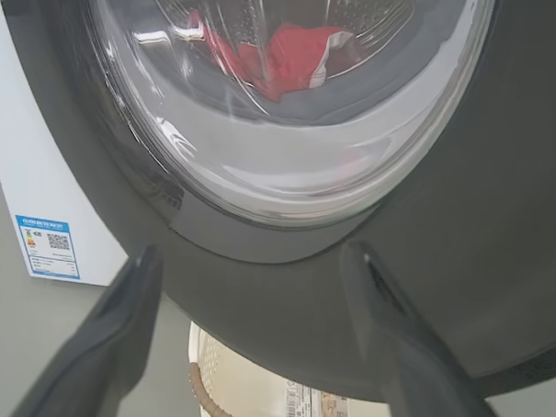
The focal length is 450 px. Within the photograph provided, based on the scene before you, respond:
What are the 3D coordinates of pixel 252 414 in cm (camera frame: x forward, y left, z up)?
(54.3, 3.1, -25.5)

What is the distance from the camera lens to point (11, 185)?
516mm

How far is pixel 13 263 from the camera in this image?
2.167ft

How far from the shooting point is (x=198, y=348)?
0.447 meters

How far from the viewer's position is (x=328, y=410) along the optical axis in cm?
56.2

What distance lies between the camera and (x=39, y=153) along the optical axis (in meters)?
0.487

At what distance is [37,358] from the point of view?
552 mm

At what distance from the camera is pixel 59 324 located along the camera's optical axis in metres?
0.595

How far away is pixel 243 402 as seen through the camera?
0.555 metres

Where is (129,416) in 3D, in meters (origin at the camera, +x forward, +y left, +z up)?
(0.518, 0.177, -0.250)

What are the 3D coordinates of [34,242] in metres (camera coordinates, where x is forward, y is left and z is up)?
(0.579, 0.326, -0.047)

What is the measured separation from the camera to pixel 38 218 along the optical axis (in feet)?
1.806
